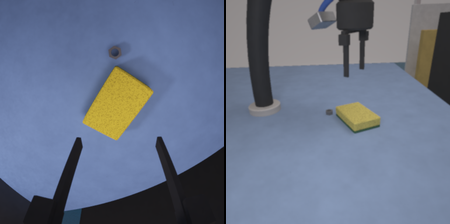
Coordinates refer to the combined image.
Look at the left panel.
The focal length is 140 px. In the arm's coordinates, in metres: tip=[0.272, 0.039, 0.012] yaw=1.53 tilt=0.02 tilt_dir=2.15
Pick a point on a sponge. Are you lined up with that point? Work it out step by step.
Sponge: at (117, 103)
Spot straight below the gripper: (117, 103)
Gap right in the picture ≈ -0.001 m
Gap up in the picture ≈ 0.000 m
Picture right, in the arm's axes = (cos(yaw), sin(yaw)) = (cos(1.53), sin(1.53)) = (0.041, 0.999)
Picture up, in the arm's axes = (-sin(yaw), cos(yaw)) = (-0.999, 0.041)
Move = gap right × picture right + gap up × picture up = -0.001 × (0.041, 0.999) + 0.000 × (-0.999, 0.041) = (0.000, -0.001) m
Target = tip + move = (0.272, 0.039) + (0.000, -0.001) = (0.272, 0.038) m
Distance to move = √(0.000² + (-0.001)²) = 0.001 m
Lined up (within 0.02 m)? 0.001 < 0.02, so yes
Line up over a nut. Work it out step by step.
Nut: at (112, 48)
Spot straight below the gripper: (117, 103)
Gap right in the picture ≈ -0.006 m
Gap up in the picture ≈ 0.085 m
Picture right, in the arm's axes = (cos(yaw), sin(yaw)) = (cos(1.53), sin(1.53)) = (0.041, 0.999)
Picture up, in the arm's axes = (-sin(yaw), cos(yaw)) = (-0.999, 0.041)
Move = gap right × picture right + gap up × picture up = -0.006 × (0.041, 0.999) + 0.085 × (-0.999, 0.041) = (-0.085, -0.003) m
Target = tip + move = (0.272, 0.039) + (-0.085, -0.003) = (0.187, 0.036) m
Distance to move = √((-0.085)² + (-0.003)²) = 0.085 m
Lined up to begin with (within 0.02 m)? 0.085 ≥ 0.02, so no
